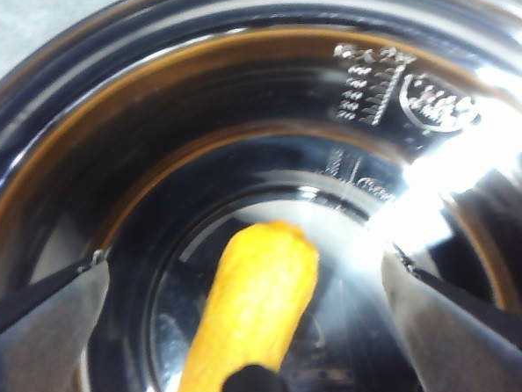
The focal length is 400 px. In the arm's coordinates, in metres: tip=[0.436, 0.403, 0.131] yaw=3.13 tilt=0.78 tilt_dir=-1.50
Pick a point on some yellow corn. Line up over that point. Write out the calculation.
Yellow corn: at (258, 302)
Spot straight below the gripper: (251, 273)
Error right in the picture ≈ 0.002 m
Error up in the picture ≈ -0.011 m
Picture right, in the arm's axes = (cos(yaw), sin(yaw)) = (cos(3.13), sin(3.13)) = (-1.000, 0.012)
Picture up, in the arm's axes = (-sin(yaw), cos(yaw)) = (-0.012, -1.000)
Move = error right × picture right + error up × picture up = 0.002 × (-1.000, 0.012) + (-0.011) × (-0.012, -1.000) = (-0.002, 0.011) m
Goal = tip + move = (0.436, 0.403) + (-0.002, 0.011) = (0.434, 0.414) m
Distance to move = √((-0.002)² + 0.011²) = 0.011 m
Lined up to begin with (within 0.02 m)? 0.011 < 0.02, so yes
